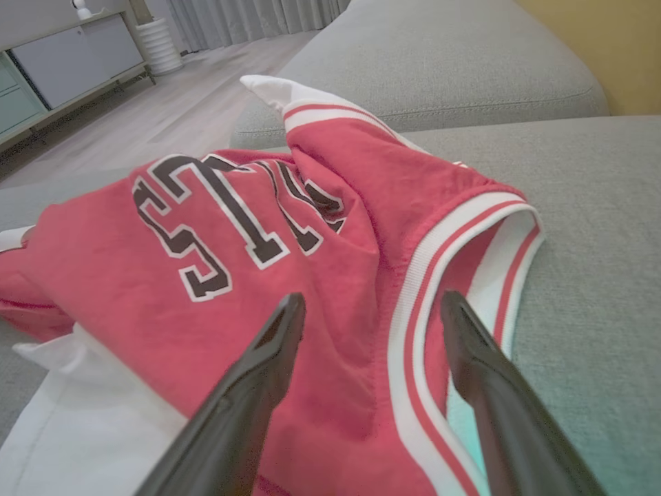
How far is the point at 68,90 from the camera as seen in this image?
2.16 metres

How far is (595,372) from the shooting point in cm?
11.0

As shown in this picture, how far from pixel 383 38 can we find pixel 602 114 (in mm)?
413

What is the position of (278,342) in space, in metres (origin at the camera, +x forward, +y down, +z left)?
(0.087, 0.024, 0.013)

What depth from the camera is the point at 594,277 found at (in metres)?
0.14

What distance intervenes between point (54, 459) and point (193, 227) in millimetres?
109

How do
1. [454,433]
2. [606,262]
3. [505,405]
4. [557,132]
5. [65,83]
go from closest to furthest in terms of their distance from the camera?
[505,405]
[454,433]
[606,262]
[557,132]
[65,83]

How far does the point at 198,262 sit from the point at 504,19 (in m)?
0.77

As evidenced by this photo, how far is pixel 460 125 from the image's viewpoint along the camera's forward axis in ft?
1.45

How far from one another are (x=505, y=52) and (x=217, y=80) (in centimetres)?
235.2

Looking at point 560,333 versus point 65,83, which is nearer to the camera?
point 560,333

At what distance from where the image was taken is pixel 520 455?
5.6 cm

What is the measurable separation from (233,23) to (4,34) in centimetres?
187.9

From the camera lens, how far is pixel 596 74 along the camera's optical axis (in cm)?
48.0

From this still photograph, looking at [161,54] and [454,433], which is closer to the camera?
[454,433]

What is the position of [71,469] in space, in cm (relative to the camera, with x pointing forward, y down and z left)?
(13.2, 8.6, 10.1)

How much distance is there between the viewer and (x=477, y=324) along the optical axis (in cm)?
8.7

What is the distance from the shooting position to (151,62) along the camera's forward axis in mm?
2886

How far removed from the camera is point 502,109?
1.392ft

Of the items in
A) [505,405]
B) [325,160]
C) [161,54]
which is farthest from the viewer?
[161,54]

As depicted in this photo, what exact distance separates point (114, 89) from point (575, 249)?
348.5 centimetres

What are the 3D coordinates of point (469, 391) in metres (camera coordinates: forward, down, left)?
(0.077, 0.035, -0.034)

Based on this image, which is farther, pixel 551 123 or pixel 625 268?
pixel 551 123
